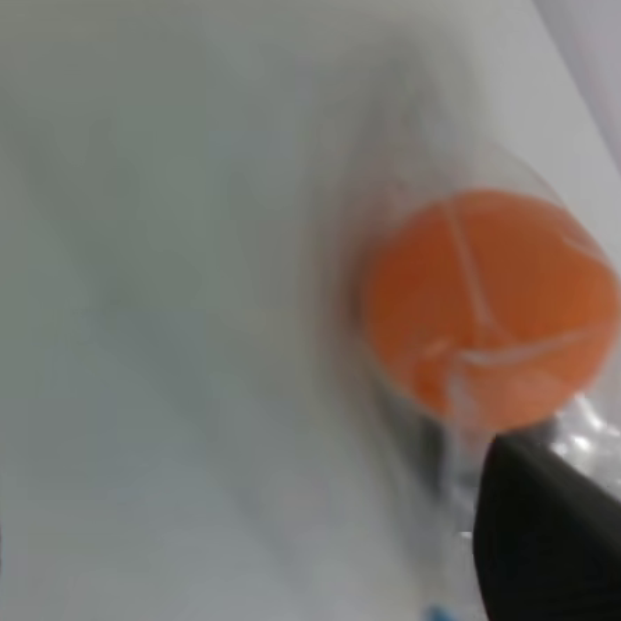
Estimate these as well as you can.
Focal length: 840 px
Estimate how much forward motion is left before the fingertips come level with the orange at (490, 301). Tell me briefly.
0.109 metres forward.

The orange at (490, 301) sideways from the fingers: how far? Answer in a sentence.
I'd say 0.073 metres to the right.

